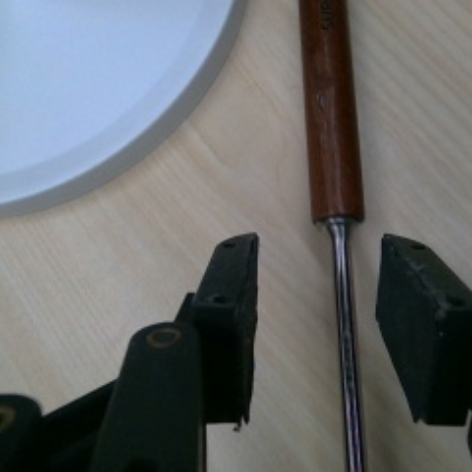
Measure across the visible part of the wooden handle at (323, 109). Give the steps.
True size: about 1.7 cm
Endpoints: (306, 111), (355, 108)
Size in the image = sqrt((355 - 306)^2 + (111 - 108)^2) = 49 px
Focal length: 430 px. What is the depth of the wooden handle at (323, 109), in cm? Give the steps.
Depth = focal length * true size / size in the image = 430 * 1.7 / 49 = 14.9 cm
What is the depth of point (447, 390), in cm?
7.5
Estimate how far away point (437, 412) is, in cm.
7.7
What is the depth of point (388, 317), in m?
0.098
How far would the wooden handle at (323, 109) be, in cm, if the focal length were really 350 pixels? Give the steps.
Depth = focal length * true size / size in the image = 350 * 1.7 / 49 = 12.1 cm
